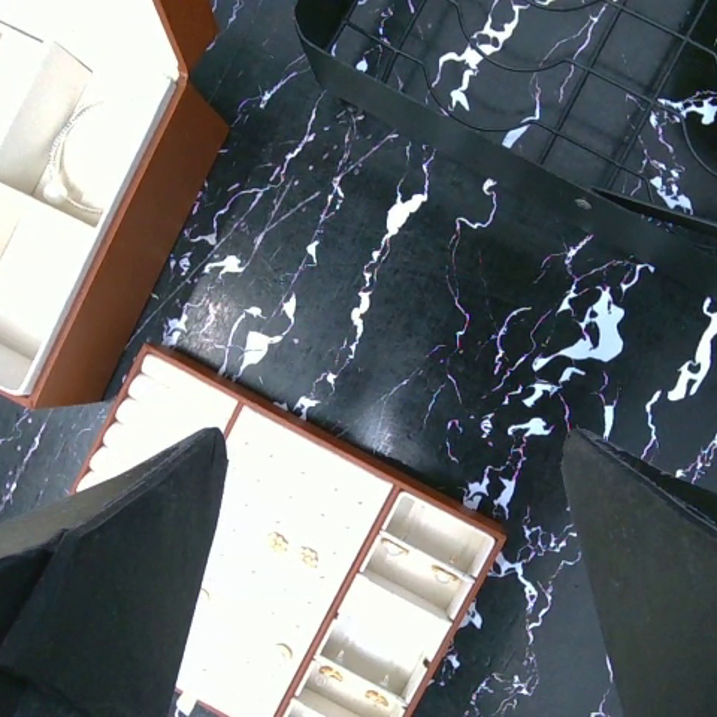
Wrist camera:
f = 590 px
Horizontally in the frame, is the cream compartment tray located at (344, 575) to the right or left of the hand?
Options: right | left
left
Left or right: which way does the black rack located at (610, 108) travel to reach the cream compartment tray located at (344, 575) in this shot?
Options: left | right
left
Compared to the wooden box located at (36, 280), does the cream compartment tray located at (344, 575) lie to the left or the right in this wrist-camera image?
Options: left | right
right
